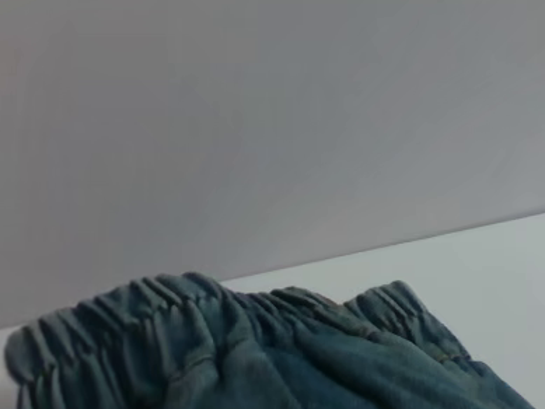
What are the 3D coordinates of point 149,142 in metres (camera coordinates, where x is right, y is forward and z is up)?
(-0.045, 0.311, 0.023)

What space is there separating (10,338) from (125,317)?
1.43 inches

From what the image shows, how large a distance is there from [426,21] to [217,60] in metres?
0.094

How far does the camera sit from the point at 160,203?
335 millimetres

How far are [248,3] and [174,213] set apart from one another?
94 mm

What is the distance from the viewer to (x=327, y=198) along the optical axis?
388 millimetres

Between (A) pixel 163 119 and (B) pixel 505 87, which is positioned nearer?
(A) pixel 163 119

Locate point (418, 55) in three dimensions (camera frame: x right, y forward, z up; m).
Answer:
(0.060, 0.356, 0.062)

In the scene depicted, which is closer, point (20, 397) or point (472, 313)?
point (20, 397)

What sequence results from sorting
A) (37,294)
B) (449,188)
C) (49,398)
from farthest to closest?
(449,188) → (37,294) → (49,398)

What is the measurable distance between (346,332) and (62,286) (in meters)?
0.126

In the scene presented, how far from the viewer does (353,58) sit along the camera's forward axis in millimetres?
337

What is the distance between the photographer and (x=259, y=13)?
0.978ft

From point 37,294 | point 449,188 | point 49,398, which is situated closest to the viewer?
point 49,398

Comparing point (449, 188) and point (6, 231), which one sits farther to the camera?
point (449, 188)

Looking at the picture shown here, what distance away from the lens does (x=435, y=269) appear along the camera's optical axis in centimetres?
43.1

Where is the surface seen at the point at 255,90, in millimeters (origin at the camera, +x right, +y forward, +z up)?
(-6, 321, 43)

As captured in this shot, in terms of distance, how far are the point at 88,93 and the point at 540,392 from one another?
0.234 m

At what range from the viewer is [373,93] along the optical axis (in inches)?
14.08

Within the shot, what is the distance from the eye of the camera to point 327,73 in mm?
335

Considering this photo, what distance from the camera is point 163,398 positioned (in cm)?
24.4

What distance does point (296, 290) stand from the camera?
0.989 ft
